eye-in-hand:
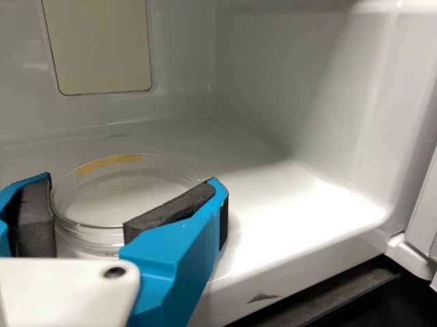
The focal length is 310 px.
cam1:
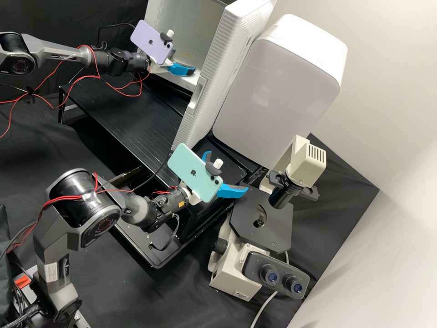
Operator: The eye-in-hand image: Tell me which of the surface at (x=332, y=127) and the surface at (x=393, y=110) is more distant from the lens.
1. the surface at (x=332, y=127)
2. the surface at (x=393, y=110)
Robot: 1.
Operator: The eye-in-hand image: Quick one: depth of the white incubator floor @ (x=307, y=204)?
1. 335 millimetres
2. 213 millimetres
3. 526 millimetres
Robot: 2.
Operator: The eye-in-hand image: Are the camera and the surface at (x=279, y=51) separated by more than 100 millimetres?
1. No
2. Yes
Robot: 2.
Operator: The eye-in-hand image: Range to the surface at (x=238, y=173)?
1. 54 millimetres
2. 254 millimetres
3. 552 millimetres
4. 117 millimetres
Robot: 2.
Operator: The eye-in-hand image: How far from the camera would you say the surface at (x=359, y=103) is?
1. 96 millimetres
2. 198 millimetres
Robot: 2.
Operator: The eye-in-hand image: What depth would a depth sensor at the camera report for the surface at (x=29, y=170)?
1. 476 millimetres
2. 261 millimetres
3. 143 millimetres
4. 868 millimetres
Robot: 2.
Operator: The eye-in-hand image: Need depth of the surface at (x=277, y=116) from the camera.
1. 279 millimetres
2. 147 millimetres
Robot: 1.
